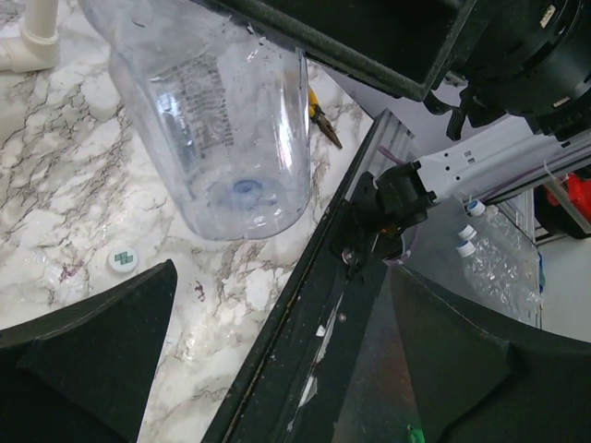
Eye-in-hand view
which one is more distant pixel <552, 215> or pixel <266, 309>
a) pixel <266, 309>
b) pixel <552, 215>
Answer:
b
Is pixel <541, 41> farther from the camera than pixel <312, 293>, or is it the other way around?
a) pixel <312, 293>
b) pixel <541, 41>
Answer:
a
How far away from the viewer does pixel <343, 257> sit?
a) 13.4 in
b) 22.2 in
Answer:
b
How far off is pixel <179, 219> from whoever took this picture?
a) 35.5 in
b) 17.4 in
c) 8.5 in
d) 72.4 in
Answer:
b
how far away is pixel <343, 257> from pixel <552, 215>
a) 96.8 in
b) 47.4 in
Answer:
b
